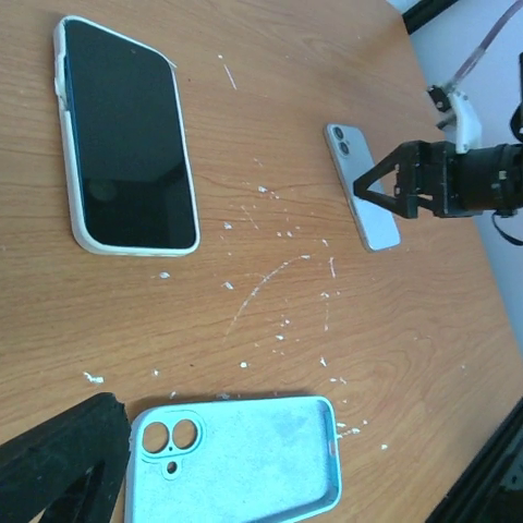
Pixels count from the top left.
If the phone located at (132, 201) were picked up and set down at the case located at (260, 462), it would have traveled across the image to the right.
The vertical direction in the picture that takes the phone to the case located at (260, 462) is down.
